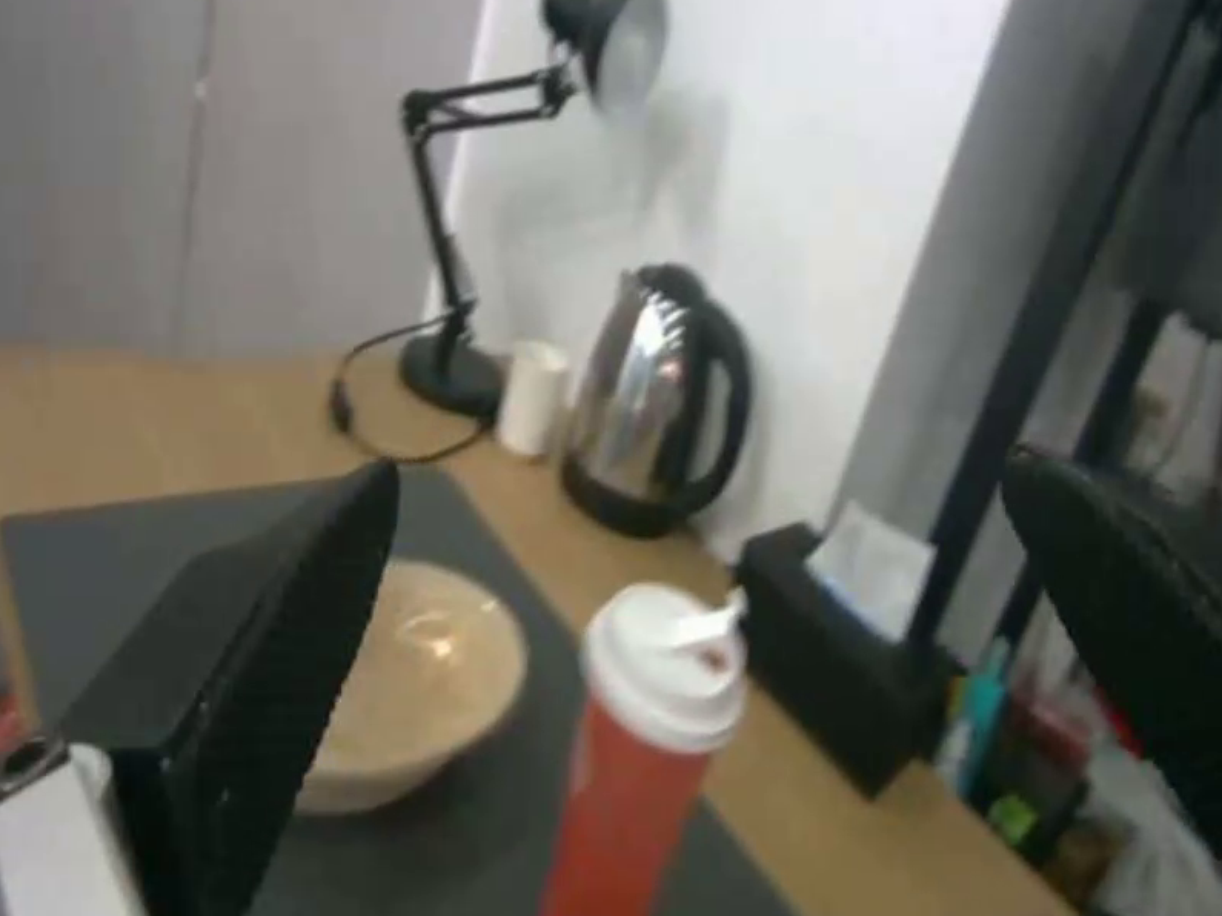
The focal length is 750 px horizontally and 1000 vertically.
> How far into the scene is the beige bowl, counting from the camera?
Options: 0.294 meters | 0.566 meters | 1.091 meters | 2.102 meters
0.566 meters
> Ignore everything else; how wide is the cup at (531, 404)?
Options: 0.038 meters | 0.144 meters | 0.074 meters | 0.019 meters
0.074 meters
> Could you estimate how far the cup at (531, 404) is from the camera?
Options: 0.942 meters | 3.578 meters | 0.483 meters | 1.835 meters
0.942 meters
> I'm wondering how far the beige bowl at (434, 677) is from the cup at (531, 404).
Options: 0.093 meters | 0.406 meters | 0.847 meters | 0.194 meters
0.406 meters
